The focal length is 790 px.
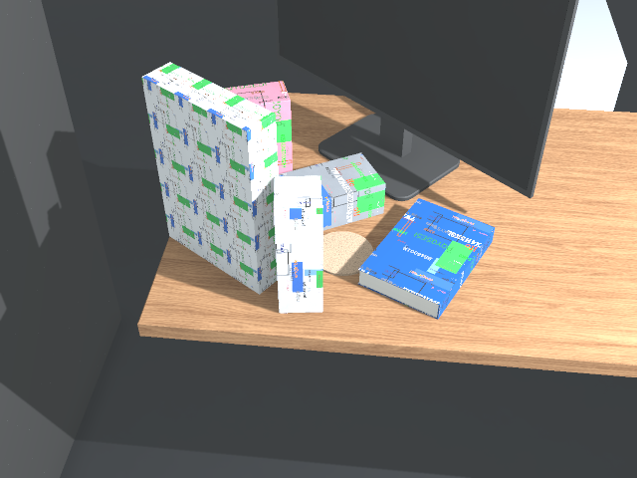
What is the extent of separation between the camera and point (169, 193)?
121.0 cm

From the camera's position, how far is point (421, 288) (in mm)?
1156

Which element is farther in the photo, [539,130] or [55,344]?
[55,344]

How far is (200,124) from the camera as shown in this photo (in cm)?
105.2

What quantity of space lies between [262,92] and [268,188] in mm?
271

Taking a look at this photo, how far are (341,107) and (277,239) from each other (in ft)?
1.882

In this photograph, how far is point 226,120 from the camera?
1008 millimetres

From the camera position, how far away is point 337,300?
118.2cm

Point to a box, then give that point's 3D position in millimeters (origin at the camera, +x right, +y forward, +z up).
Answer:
(215, 172), at (-142, 1091, 91)

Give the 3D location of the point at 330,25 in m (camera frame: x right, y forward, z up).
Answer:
(0.022, 1.379, 0.371)

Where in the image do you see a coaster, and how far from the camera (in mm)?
(344, 253), 1251 mm

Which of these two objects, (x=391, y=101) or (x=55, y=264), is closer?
(x=391, y=101)

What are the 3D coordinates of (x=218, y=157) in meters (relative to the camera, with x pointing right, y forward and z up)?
(-0.134, 1.066, 0.109)

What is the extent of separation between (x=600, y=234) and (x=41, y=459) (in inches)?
48.13

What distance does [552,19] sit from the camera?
1045mm

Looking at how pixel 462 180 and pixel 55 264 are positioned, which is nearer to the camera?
pixel 462 180

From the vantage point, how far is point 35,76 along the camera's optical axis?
1.536 m

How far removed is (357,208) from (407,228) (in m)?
0.093

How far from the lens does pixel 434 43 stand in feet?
4.004
